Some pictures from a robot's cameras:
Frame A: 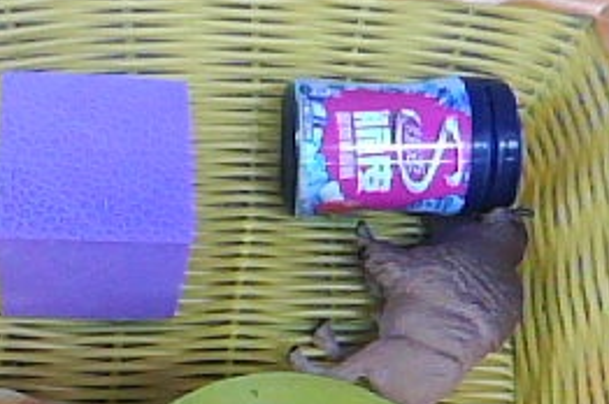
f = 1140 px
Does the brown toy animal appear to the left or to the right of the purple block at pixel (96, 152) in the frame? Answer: right
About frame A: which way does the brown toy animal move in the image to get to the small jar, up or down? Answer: up
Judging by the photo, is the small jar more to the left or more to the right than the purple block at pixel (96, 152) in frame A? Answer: right
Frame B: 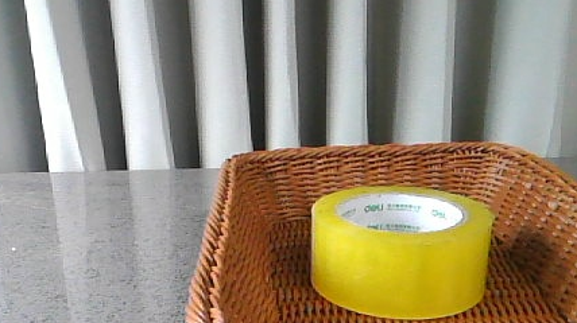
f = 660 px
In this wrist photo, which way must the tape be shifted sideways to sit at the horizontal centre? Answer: left
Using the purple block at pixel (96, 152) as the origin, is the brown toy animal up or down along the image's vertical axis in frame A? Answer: down
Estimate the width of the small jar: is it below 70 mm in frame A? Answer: yes
